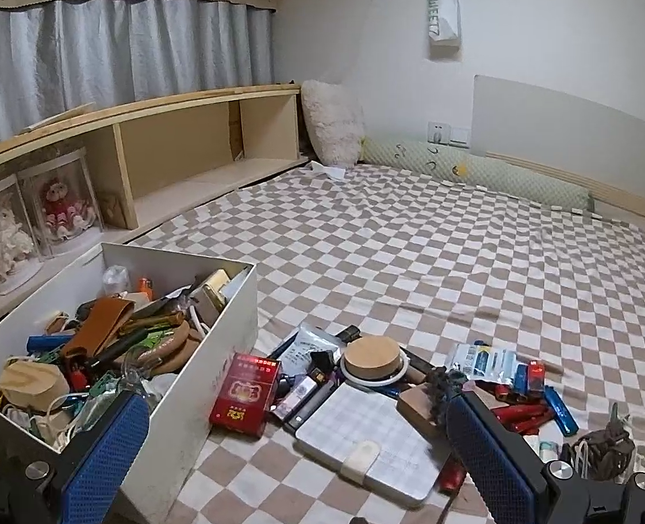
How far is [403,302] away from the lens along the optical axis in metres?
0.577

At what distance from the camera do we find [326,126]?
1.177 metres

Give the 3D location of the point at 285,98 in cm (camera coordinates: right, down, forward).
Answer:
(-12.3, -58.5, 116.6)

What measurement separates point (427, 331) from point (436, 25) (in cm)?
110.3

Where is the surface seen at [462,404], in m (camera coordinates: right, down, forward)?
(0.043, 0.042, 0.095)

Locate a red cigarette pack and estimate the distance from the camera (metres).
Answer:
(246,393), 0.354 metres

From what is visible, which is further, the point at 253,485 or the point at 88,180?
the point at 88,180

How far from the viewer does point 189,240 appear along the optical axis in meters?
0.734

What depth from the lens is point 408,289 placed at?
0.614 meters

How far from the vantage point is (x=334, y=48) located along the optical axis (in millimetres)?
1332

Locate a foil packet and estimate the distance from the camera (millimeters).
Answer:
(487, 359), 418 millimeters

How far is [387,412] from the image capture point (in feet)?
1.163

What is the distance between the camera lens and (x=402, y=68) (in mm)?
1249

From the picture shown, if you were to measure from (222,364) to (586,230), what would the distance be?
1073mm

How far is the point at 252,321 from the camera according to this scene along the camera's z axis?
0.441 m

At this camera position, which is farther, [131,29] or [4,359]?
[131,29]

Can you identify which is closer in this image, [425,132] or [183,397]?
[183,397]

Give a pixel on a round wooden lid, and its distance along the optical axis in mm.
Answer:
[372, 359], 401 mm

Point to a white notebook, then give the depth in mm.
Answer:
(369, 440), 319 mm

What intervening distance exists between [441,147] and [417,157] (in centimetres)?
10.7

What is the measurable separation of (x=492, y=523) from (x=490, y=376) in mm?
192
